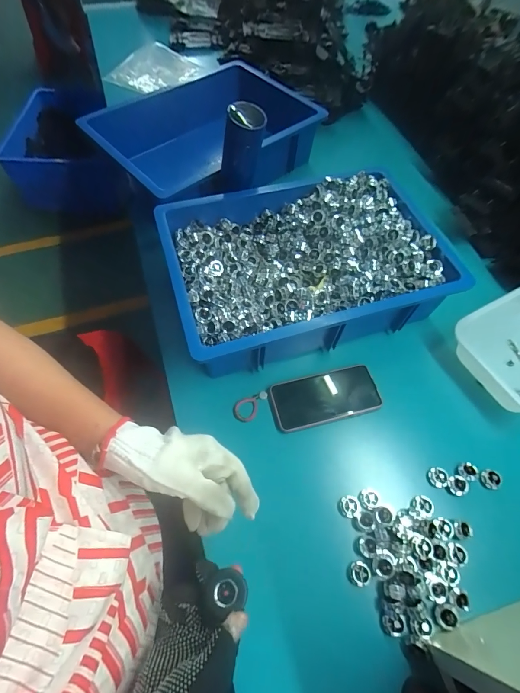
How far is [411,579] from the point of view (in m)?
0.420

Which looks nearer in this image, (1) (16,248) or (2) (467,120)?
(2) (467,120)

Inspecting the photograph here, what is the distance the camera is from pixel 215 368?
1.853 ft

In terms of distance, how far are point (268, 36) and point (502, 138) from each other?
0.794m

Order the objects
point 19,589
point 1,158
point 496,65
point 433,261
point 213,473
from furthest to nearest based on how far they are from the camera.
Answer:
point 1,158 > point 496,65 > point 433,261 > point 213,473 > point 19,589

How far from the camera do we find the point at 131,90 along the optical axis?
1115 mm

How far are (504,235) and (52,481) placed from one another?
0.925 m

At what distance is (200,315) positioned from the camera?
1.740 ft

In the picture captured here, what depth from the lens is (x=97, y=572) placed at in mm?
260

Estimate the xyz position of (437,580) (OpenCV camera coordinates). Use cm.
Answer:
(22.5, 29.7, 43.5)

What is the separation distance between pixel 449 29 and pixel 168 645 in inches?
60.28

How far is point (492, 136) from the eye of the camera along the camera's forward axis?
77.3 centimetres

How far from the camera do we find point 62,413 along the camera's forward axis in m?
0.324

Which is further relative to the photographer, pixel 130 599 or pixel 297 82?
pixel 297 82

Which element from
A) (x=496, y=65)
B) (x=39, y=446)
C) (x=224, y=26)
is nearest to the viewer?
(x=39, y=446)

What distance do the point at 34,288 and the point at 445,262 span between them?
1945 millimetres

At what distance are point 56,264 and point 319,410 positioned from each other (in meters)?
1.846

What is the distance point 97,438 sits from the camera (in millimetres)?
328

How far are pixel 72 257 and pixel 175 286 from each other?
5.373 feet

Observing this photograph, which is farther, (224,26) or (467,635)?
(224,26)

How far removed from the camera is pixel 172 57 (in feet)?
3.940

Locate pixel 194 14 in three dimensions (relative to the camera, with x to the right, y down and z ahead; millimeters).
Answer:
(-302, -1544, 1593)

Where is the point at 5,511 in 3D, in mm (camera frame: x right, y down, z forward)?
(-149, 97, 202)
